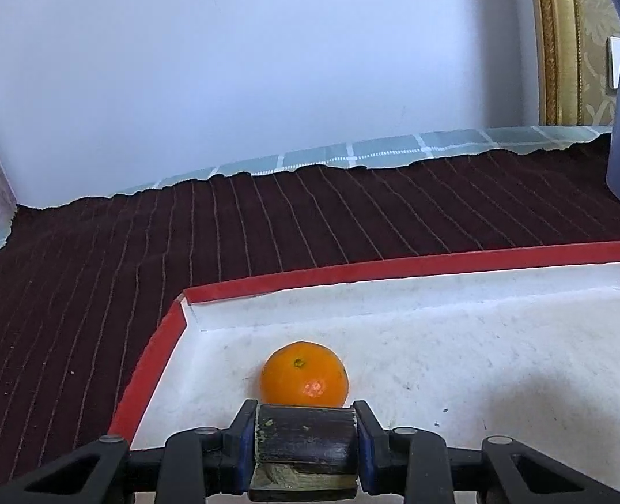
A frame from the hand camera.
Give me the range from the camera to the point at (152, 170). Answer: It's roughly 86.3 centimeters from the lens.
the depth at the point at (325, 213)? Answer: Roughly 38.1 centimeters.
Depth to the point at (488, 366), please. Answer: Maybe 20.5 centimeters.
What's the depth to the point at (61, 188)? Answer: Its depth is about 90.4 centimeters.
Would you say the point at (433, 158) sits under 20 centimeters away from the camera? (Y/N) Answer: N
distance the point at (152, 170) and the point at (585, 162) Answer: Around 78.6 centimeters, point to point.
